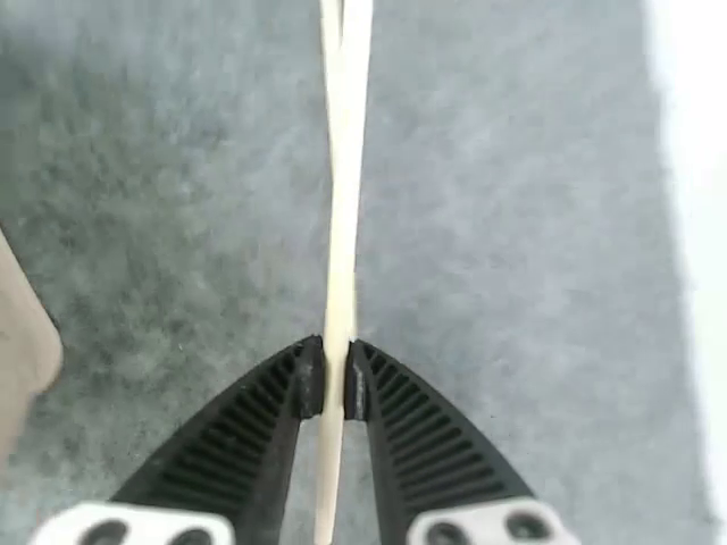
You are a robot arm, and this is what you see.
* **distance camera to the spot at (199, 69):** 21.9 centimeters.
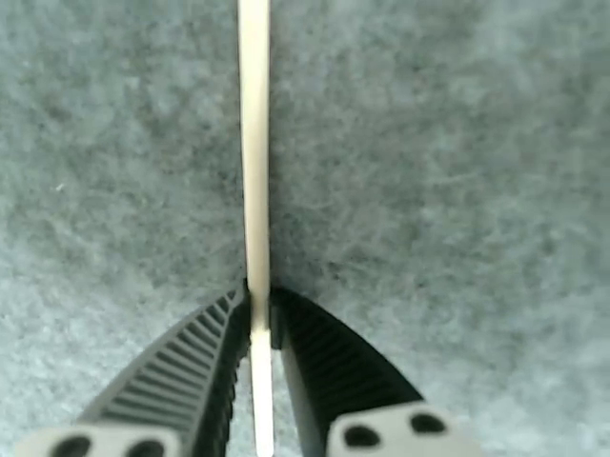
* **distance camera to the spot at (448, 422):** 7.4 centimeters.
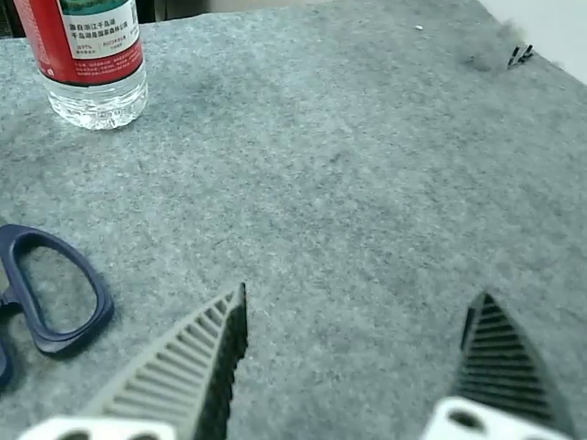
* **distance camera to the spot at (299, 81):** 25.3 centimeters.
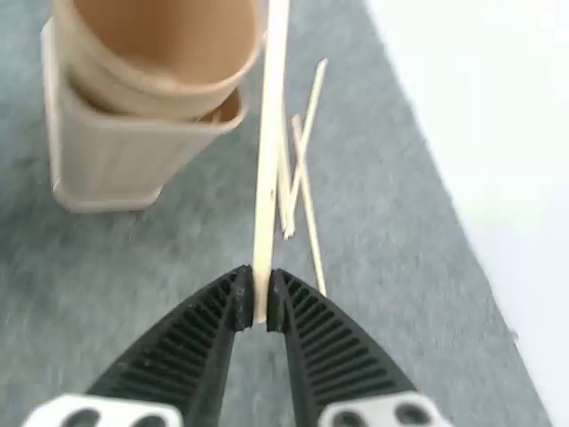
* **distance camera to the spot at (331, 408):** 7.9 centimeters.
